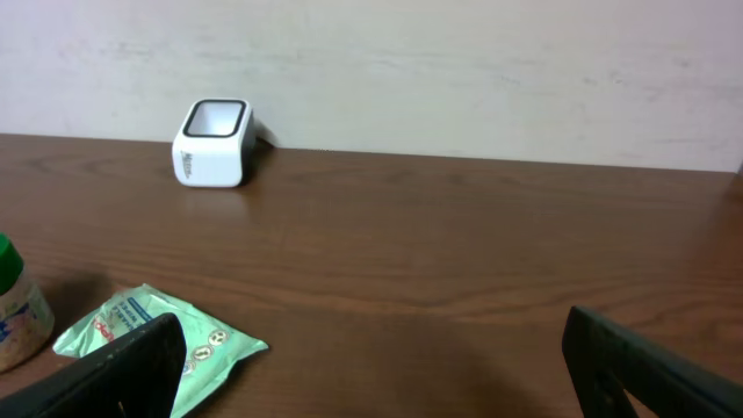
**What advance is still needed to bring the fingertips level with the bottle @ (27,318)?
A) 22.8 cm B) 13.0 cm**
B) 13.0 cm

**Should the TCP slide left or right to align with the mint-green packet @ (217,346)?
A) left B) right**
A) left

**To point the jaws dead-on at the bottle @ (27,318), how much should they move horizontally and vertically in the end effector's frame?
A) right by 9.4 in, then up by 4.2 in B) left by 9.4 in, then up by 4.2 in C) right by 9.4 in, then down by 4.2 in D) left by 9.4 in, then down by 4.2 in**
D) left by 9.4 in, then down by 4.2 in

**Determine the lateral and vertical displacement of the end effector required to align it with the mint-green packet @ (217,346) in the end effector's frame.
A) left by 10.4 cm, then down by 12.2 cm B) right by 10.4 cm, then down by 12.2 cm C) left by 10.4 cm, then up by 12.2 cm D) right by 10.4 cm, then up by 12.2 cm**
A) left by 10.4 cm, then down by 12.2 cm

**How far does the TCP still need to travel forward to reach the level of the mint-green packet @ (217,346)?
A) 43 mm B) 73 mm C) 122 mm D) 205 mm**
C) 122 mm

